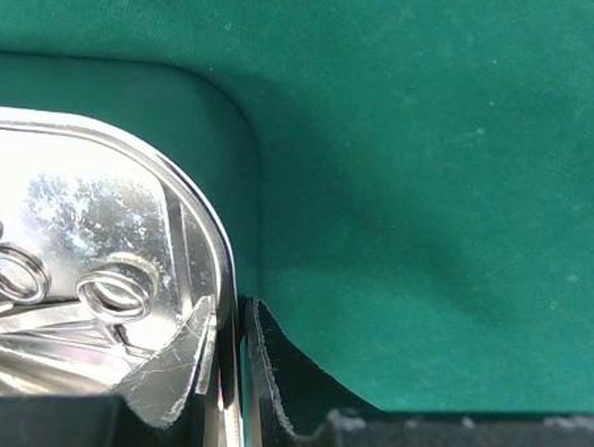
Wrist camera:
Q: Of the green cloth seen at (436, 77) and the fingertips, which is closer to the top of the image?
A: the green cloth seen at (436, 77)
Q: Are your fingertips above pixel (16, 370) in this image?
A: yes
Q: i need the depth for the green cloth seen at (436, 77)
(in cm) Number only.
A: 11.0
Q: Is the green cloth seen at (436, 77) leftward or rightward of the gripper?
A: right
